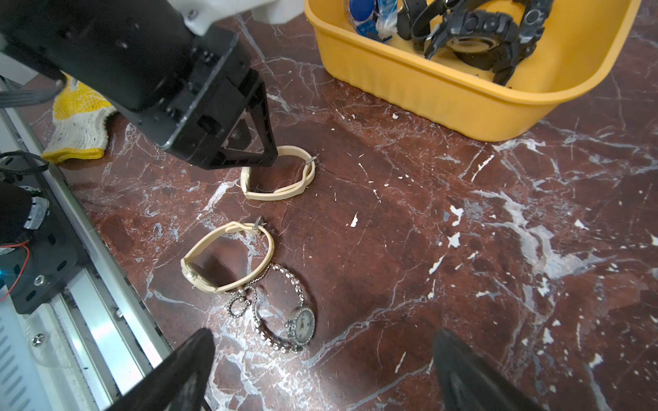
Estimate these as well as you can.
Prompt: After mirroring the image horizontally, which of the two has the larger x coordinate, the beige watch near [199, 281] or the yellow glove near [83, 110]?
Response: the yellow glove

Prompt: Suppose the image were accidentally flipped horizontally. Would the beige watch near [199, 281] then show up to the right or left of the yellow glove near [83, 110]?
Response: left

Prompt: After rotating the image 180 degrees, would the cream-strapped watch near [295, 189] be shown higher than the yellow glove near [83, 110]?
Response: yes

Prompt: After mirroring the image left-to-right, is the yellow storage box near [449, 91] on the left or right side?
Response: left

Prompt: Relative to the yellow storage box near [449, 91], is the camera's pointing error a leftward one?
Response: yes

